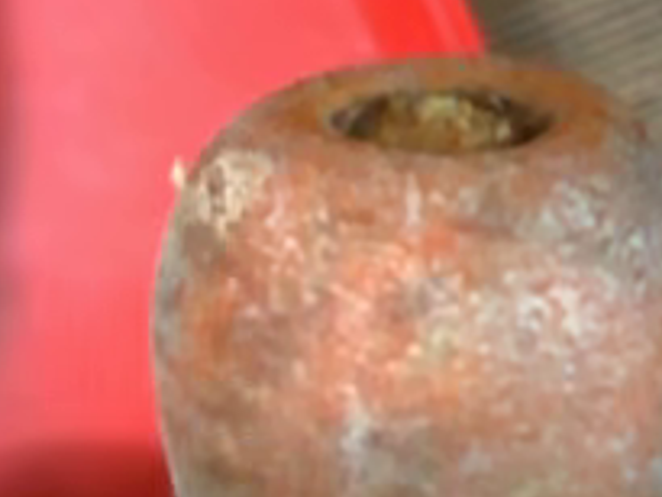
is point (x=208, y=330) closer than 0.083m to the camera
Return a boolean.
true
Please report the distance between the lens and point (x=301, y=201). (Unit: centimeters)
Around 6.2cm.
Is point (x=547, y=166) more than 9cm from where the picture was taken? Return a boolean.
false
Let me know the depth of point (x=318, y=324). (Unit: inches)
Point (x=318, y=324) sits about 2.3in away.
